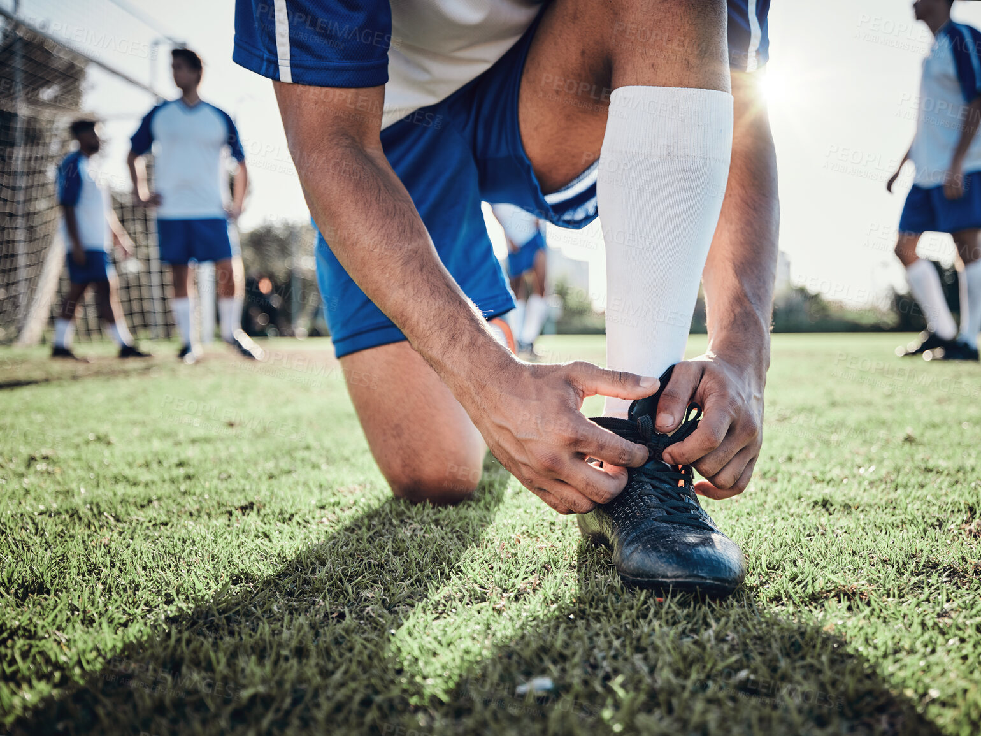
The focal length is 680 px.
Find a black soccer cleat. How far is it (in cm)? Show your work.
Position in the image: (662, 517)
Endpoints: (629, 408), (688, 592)
Size in pixels = √((688 − 629)² + (592 − 408)²) = 193 px
Actual size ≈ 14.4 cm
Depth = focal length × actual size / size in pixels = 680 × 14.4 / 193 = 50.7 cm
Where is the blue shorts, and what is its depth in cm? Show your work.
Position in the image: (457, 193)
Endpoints: (341, 355), (539, 14)
Size in pixels = √((539 − 341)² + (355 − 14)²) = 394 px
Actual size ≈ 47.8 cm
Depth = focal length × actual size / size in pixels = 680 × 47.8 / 394 = 82.5 cm
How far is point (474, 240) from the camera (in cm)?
83.6
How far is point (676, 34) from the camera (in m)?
0.57
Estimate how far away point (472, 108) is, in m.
0.86
